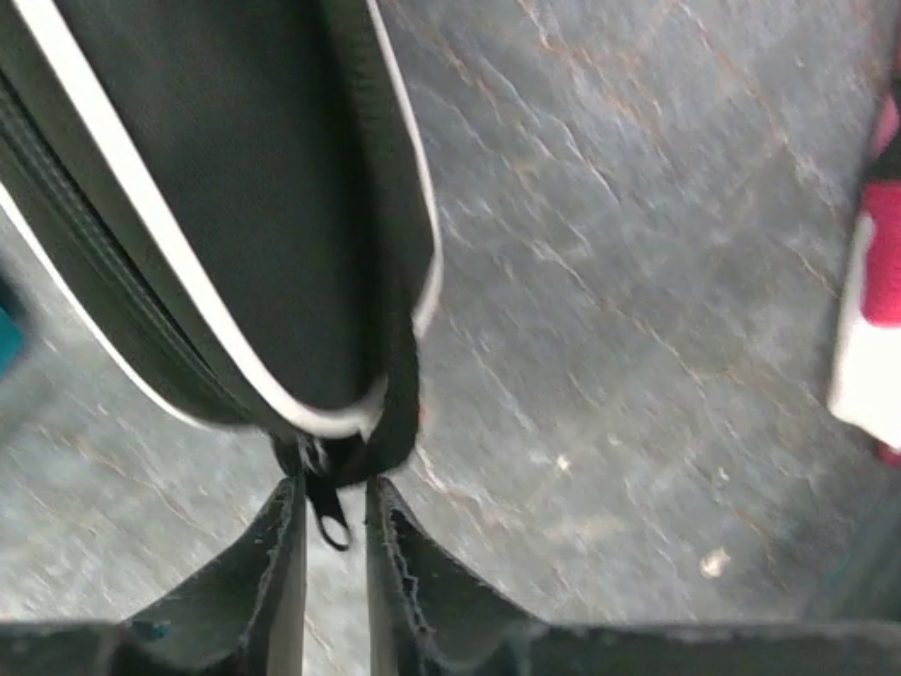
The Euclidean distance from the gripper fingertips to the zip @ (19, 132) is 8.7 cm.
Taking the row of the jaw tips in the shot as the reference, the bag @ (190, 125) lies above it.
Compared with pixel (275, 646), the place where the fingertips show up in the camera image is higher.
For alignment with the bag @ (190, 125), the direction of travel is left.
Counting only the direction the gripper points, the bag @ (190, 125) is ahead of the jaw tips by 0.8 cm.
